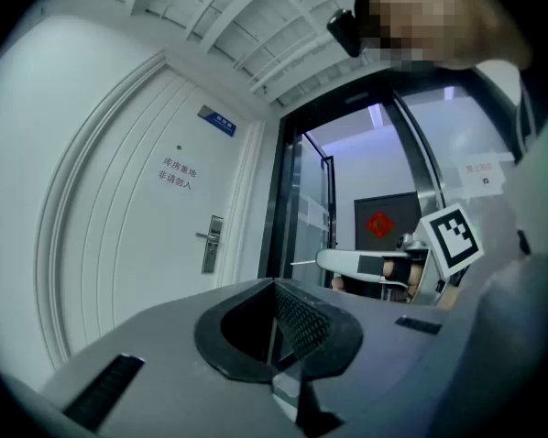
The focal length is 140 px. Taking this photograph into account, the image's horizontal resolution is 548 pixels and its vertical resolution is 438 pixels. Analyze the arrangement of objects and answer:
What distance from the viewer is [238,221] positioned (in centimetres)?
84.9

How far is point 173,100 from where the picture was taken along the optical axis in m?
0.576

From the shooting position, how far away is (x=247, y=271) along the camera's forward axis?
870 millimetres

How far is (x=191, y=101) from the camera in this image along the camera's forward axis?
67.2 centimetres

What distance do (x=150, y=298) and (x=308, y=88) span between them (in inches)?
94.95

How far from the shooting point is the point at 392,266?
0.111 metres

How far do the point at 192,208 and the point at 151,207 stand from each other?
21.2cm

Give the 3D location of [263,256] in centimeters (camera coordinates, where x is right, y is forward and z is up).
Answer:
(-7.3, 95.2, -26.2)

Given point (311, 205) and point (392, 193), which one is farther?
point (392, 193)

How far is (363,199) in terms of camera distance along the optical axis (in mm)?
3683

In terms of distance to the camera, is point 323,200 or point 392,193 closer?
point 323,200

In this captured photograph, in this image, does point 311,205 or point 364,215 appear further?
point 364,215

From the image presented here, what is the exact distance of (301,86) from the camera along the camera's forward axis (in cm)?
129.1

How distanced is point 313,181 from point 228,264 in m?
1.195

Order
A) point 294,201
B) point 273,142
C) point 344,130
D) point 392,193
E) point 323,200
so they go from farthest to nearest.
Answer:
point 344,130, point 392,193, point 323,200, point 273,142, point 294,201

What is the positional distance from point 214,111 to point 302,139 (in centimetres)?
98.7

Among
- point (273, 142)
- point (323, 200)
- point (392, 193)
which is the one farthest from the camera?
point (392, 193)

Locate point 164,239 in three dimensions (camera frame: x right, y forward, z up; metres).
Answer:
(-0.524, 0.555, -0.104)

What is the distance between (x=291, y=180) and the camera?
108.3 cm

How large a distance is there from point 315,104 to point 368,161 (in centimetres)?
329.2

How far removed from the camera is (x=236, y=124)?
3.191 ft

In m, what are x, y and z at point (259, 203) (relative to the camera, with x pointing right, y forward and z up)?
(-0.107, 1.036, 0.115)

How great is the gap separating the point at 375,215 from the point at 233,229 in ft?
13.337
